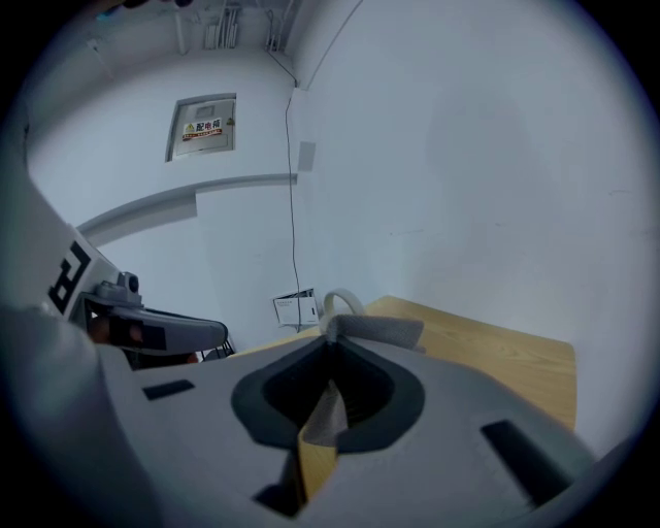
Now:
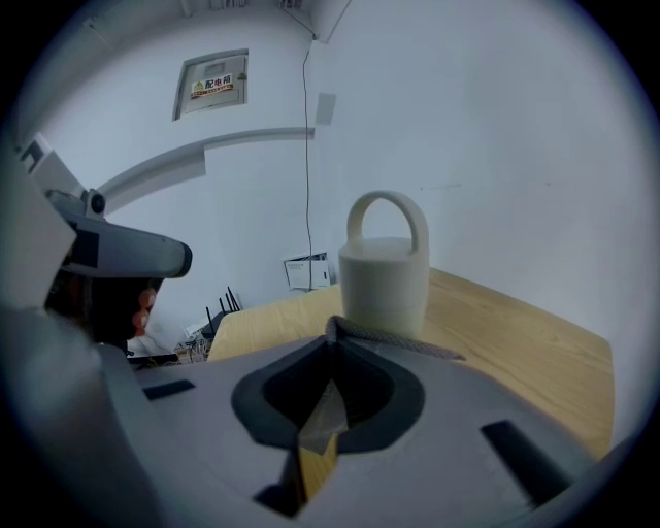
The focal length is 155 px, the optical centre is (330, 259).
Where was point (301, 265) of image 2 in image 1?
[290, 302]
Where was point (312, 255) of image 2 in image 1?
[300, 292]
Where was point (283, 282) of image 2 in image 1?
[273, 319]
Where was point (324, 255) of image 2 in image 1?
[311, 291]
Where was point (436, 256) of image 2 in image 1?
[408, 290]
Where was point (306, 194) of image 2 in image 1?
[292, 235]
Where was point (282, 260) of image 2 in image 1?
[270, 298]
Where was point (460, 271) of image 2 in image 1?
[430, 302]
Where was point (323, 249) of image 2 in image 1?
[309, 285]
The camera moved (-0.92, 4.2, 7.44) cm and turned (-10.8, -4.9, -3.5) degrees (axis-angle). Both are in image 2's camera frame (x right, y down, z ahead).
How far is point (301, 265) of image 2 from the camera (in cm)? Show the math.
Match in image 1: (290, 302)
Lens distortion: small
Corrected for the turn = (290, 302) rotated by (10.8, 4.9, 3.5) degrees = (303, 269)
Disparity in y = 269 - 265 = 4 px, too small to triangulate
Depth ≈ 93.8 cm
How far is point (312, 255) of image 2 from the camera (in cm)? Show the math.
Match in image 1: (300, 292)
Lens distortion: small
Corrected for the turn = (300, 292) rotated by (10.8, 4.9, 3.5) degrees = (313, 261)
Disparity in y = 261 - 255 = 6 px, too small to triangulate
Depth ≈ 101.0 cm
